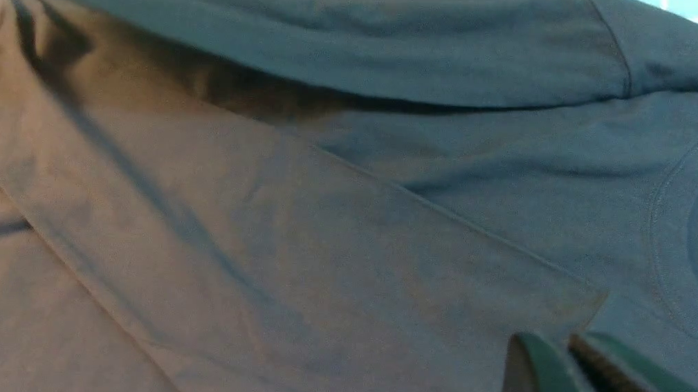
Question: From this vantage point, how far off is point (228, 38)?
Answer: About 46.8 centimeters.

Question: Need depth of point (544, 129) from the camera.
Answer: Looks like 43.3 centimeters.

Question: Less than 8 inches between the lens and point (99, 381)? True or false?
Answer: false

